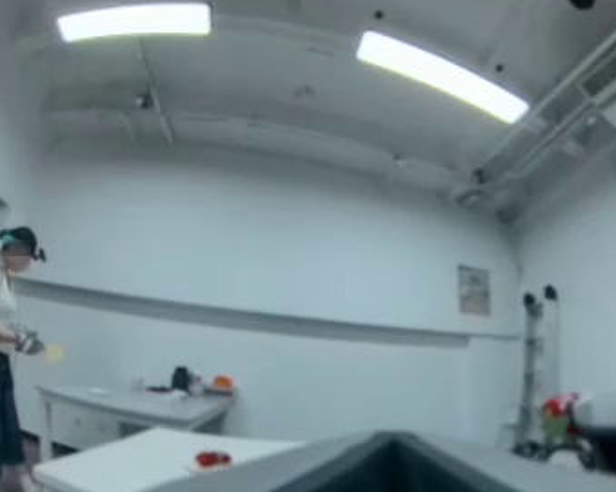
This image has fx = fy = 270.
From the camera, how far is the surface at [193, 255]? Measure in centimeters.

roughly 250.1 centimeters

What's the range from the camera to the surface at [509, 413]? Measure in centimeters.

roughly 197.1 centimeters

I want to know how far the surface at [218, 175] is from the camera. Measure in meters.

roughly 2.828 meters

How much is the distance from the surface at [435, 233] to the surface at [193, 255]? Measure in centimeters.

roughly 238.9 centimeters

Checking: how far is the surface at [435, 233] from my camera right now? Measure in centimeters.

roughly 275.7 centimeters

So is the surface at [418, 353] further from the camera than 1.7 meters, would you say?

yes

